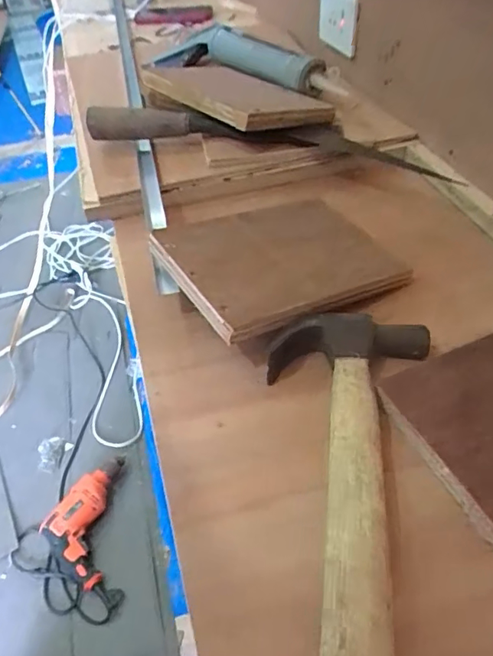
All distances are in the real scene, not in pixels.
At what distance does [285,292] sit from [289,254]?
60mm

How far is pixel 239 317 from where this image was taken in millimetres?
398

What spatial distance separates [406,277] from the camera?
1.546 feet

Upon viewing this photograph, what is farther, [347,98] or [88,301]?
[88,301]

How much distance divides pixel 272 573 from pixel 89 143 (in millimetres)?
568

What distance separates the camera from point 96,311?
1.777 meters

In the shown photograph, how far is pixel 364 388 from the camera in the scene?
36.7cm

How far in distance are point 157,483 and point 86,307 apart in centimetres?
74.7

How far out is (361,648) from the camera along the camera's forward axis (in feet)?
0.812

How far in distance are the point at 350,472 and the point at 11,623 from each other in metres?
1.080

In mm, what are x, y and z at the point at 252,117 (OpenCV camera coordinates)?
(6, -231, 565)

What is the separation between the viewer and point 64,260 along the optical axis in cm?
193.4

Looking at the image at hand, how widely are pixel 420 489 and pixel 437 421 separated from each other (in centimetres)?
4.7

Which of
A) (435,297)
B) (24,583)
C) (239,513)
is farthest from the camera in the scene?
(24,583)

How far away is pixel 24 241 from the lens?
1999mm

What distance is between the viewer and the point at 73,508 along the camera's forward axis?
117.3 cm

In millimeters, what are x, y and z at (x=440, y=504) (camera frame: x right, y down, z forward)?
(126, 115, 334)

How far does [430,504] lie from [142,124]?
0.575 m

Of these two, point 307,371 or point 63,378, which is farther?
point 63,378

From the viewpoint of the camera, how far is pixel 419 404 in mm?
364

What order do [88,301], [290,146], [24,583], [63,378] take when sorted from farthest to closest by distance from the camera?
[88,301]
[63,378]
[24,583]
[290,146]

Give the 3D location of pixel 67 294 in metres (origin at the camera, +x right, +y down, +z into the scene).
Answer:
(-0.631, -0.118, 1.820)
